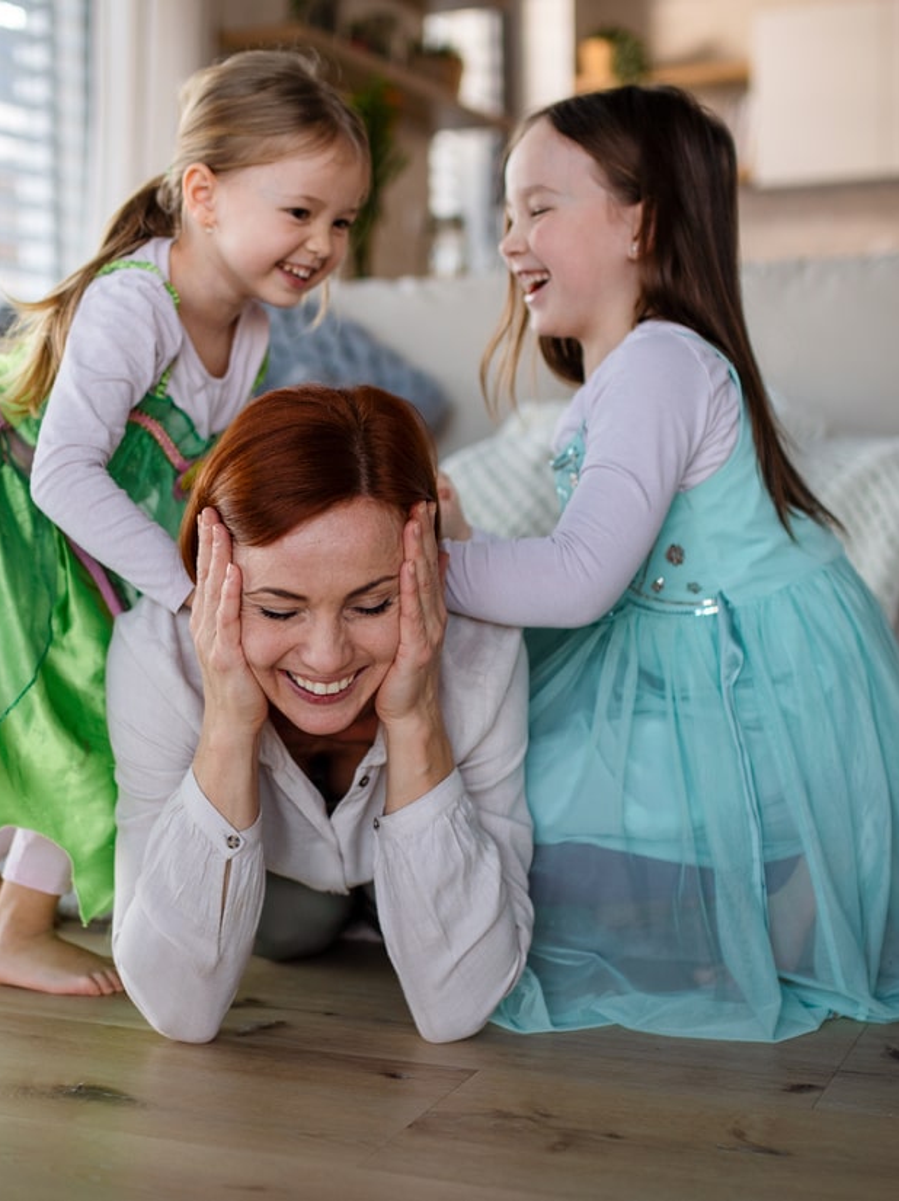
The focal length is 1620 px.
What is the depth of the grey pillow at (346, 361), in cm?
306.6
